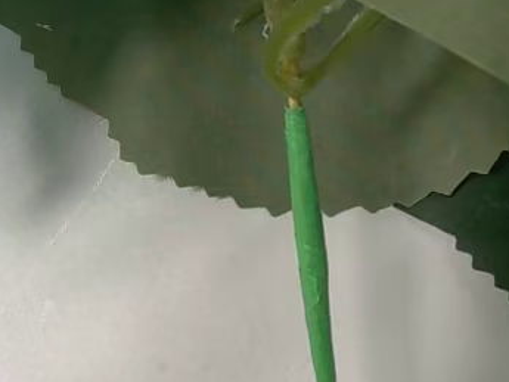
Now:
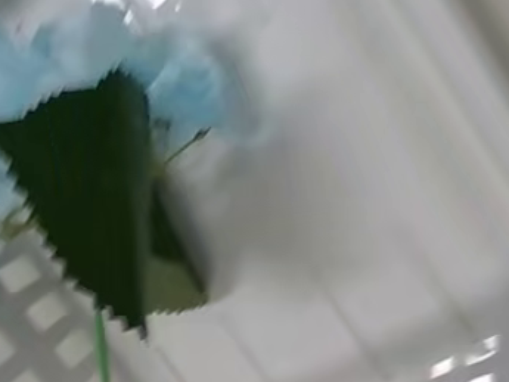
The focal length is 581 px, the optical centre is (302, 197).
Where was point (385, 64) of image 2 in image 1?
out of view
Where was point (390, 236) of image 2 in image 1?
out of view
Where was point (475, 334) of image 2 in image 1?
out of view
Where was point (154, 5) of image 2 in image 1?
out of view
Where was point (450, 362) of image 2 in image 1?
out of view
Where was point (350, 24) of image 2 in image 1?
out of view
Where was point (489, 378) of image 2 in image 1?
out of view
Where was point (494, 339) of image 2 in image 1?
out of view
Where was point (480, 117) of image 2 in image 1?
out of view
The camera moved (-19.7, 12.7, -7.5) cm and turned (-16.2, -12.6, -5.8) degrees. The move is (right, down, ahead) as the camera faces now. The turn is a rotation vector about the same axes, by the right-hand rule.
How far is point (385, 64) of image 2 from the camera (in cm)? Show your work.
In image 1: out of view, so can't triangulate
Estimated depth ≈ 25.3 cm
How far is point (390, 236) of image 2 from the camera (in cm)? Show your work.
In image 1: out of view, so can't triangulate
Estimated depth ≈ 27.5 cm
